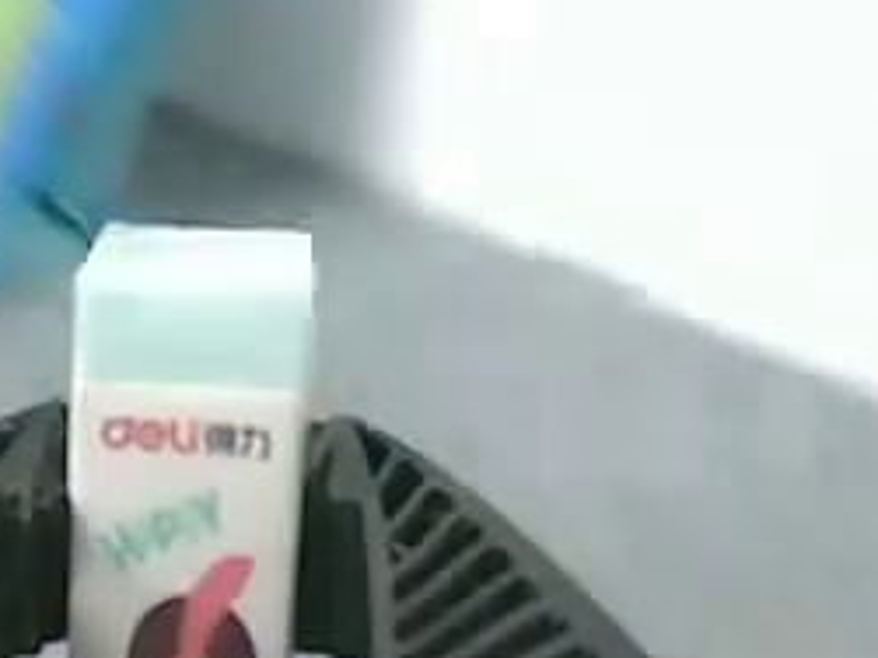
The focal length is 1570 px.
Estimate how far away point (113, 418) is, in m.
0.116
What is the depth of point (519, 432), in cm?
51.9
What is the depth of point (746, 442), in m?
0.514
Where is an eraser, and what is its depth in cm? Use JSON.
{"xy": [190, 421], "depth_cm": 11.6}
